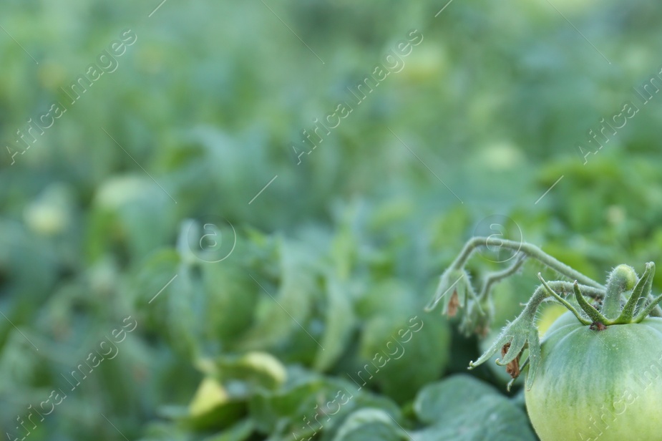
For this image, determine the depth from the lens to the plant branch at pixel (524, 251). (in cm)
39.8 centimeters
